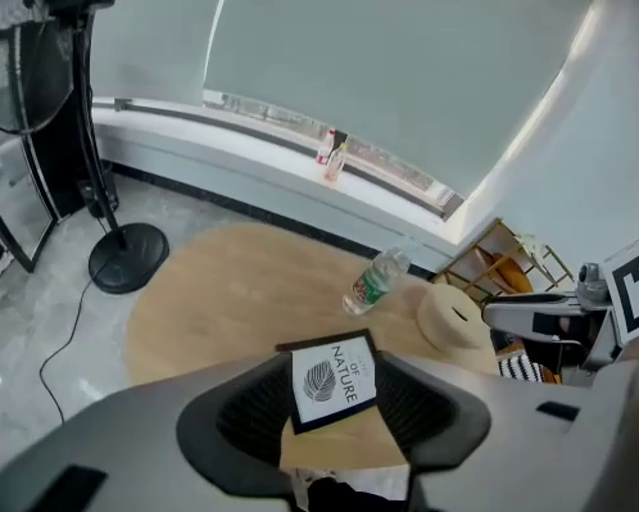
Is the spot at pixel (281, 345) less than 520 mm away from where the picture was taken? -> yes
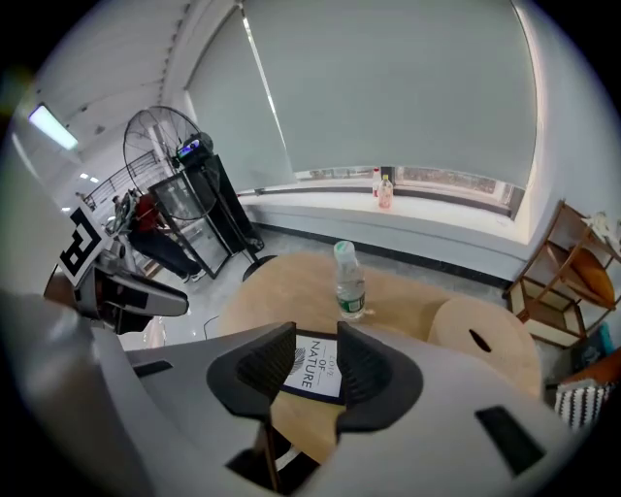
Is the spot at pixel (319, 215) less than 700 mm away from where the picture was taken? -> no
